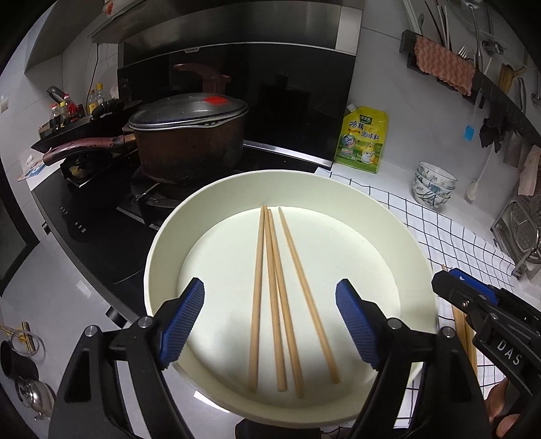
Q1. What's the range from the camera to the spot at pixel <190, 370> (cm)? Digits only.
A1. 10.9

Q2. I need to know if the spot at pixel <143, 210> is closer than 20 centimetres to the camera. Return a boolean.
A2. False

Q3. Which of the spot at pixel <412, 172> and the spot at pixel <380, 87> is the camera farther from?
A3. spot at pixel <412, 172>

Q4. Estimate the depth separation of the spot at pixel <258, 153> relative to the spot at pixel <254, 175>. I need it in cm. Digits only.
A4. 24.4

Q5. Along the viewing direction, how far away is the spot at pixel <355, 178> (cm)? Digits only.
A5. 47.2

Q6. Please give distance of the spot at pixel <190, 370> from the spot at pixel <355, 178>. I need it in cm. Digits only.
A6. 49.9

